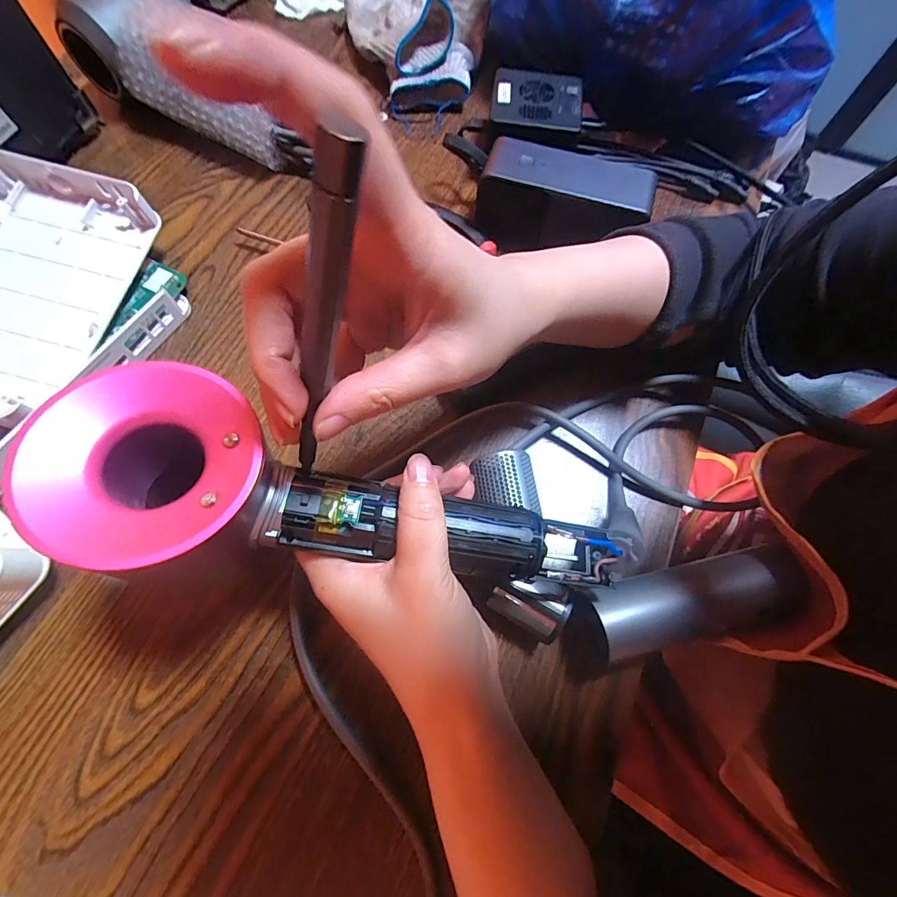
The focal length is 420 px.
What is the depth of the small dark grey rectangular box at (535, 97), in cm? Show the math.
Edges: (491, 97), (582, 107)
Physical size: about 7.5 cm
Apparent size = sqrt((582 - 491)^2 + (107 - 97)^2) = 92 px
Distance from the camera = focal length * physical size / apparent size = 420 * 7.5 / 92 = 34.2 cm
